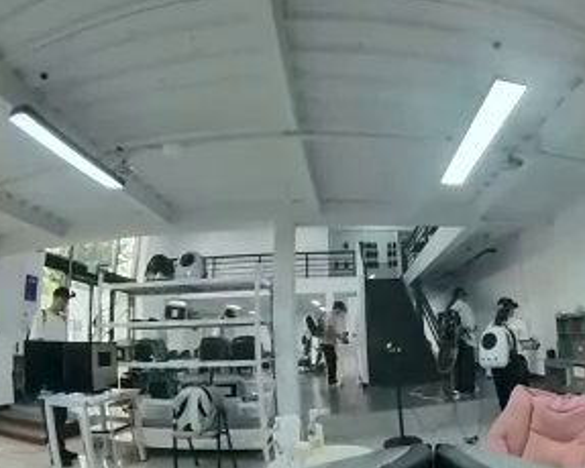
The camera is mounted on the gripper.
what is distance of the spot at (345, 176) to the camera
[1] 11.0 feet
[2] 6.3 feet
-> 1
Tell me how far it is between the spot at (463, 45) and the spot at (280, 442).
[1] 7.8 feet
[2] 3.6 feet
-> 1
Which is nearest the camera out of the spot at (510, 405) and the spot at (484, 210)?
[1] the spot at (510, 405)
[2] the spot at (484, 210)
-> 1
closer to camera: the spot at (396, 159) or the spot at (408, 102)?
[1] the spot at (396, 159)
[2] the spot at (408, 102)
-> 2
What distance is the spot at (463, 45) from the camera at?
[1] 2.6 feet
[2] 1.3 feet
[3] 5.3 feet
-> 3
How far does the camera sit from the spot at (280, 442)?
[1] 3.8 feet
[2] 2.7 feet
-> 1
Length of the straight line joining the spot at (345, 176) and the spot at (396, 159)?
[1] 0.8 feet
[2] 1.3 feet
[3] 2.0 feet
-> 3
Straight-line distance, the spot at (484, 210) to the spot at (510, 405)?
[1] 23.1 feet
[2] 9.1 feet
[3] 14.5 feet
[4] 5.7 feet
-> 2
